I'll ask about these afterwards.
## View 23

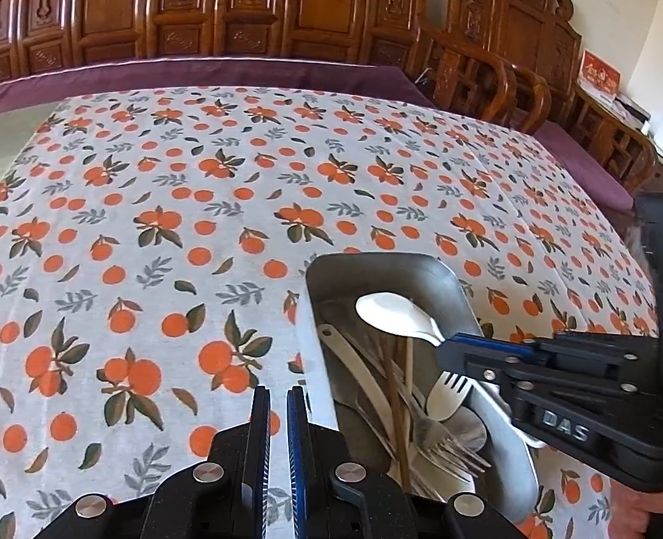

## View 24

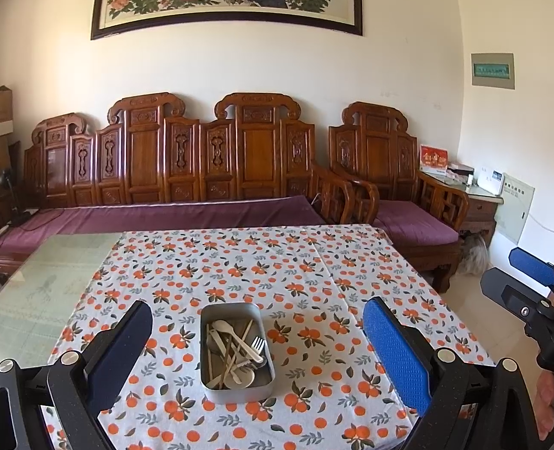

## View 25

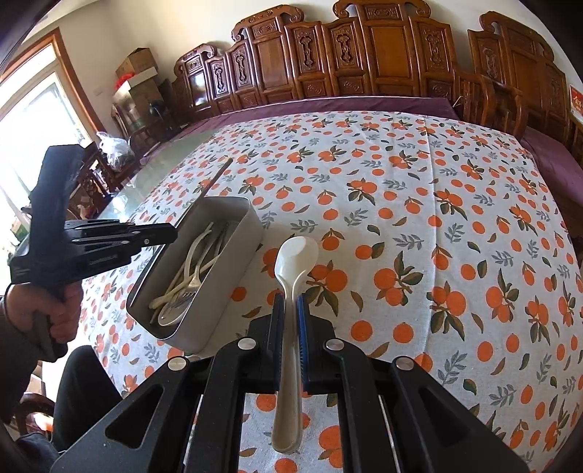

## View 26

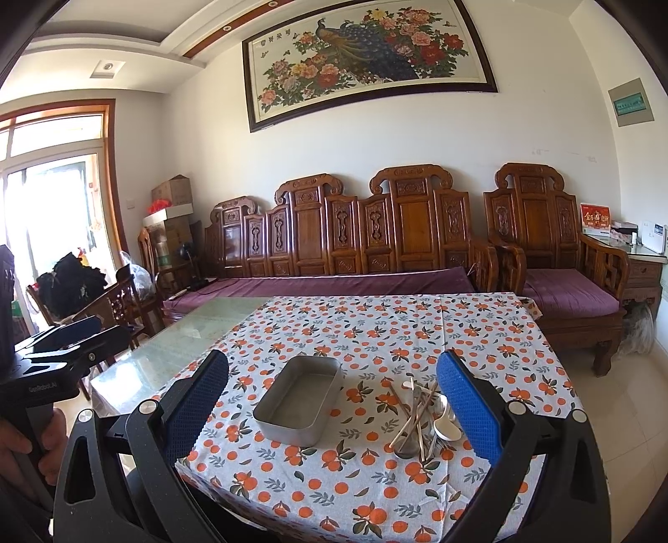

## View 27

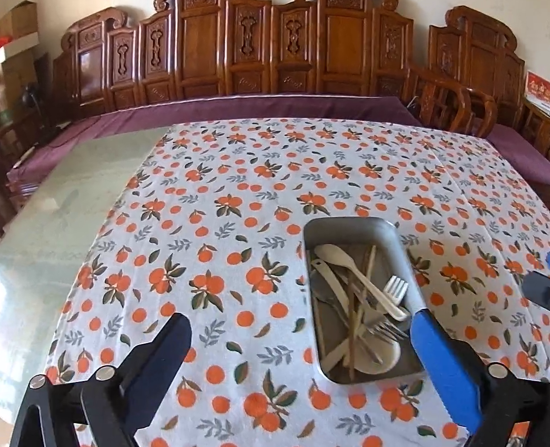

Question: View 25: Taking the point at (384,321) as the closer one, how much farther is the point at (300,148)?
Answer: about 26.2 centimetres

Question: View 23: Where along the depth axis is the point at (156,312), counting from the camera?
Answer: about 27.0 centimetres

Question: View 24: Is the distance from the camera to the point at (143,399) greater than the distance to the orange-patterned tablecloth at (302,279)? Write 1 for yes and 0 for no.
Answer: 0

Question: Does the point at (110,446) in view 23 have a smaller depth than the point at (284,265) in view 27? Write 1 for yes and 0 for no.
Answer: 1

